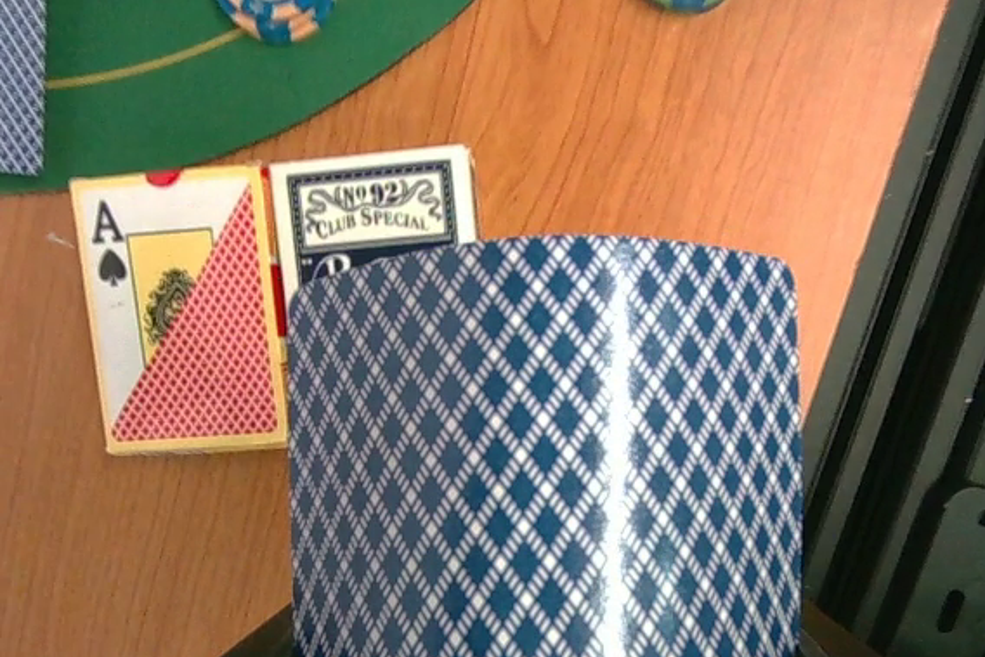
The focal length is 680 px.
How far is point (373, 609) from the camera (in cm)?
6.4
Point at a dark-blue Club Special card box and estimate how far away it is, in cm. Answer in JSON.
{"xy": [373, 210], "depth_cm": 21.6}
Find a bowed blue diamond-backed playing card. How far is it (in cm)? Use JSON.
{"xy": [547, 531], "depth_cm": 5.9}
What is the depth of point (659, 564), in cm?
6.2
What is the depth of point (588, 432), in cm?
6.0
